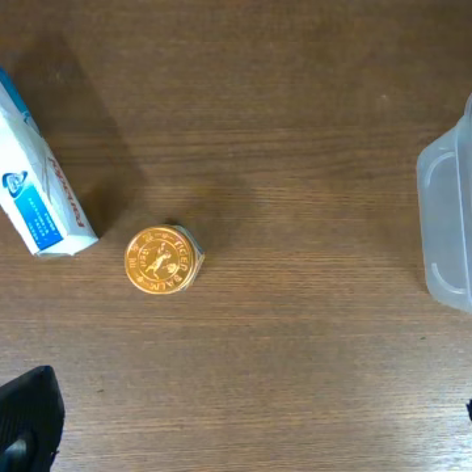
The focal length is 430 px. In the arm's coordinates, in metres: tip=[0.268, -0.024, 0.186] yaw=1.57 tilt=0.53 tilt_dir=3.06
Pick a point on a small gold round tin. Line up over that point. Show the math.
Small gold round tin: at (163, 253)
Going straight down, the gripper lands at: (256, 306)
Gap right in the picture: about -0.054 m
Gap up in the picture: about 0.034 m
Picture right, in the arm's axes = (cos(yaw), sin(yaw)) = (cos(1.57), sin(1.57)) = (0.001, 1.000)
Picture up, in the arm's axes = (-sin(yaw), cos(yaw)) = (-1.000, 0.001)
Move = gap right * picture right + gap up * picture up = -0.054 * (0.001, 1.000) + 0.034 * (-1.000, 0.001) = (-0.034, -0.054) m
New position = tip + move = (0.268, -0.024) + (-0.034, -0.054) = (0.234, -0.078) m
Distance to move = sqrt((-0.034)^2 + (-0.054)^2) = 0.064 m
Lined up already (within 0.02 m)? 0.064 >= 0.02, so no
